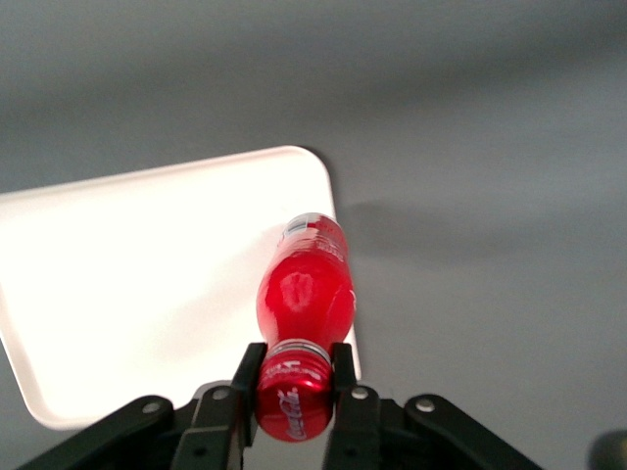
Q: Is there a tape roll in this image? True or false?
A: False.
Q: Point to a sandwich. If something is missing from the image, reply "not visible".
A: not visible
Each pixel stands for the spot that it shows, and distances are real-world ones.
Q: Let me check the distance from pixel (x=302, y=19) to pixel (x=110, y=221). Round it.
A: Straight line: 27 centimetres.
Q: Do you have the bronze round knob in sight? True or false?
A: False.
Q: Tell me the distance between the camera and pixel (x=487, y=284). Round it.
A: That's 37 centimetres.
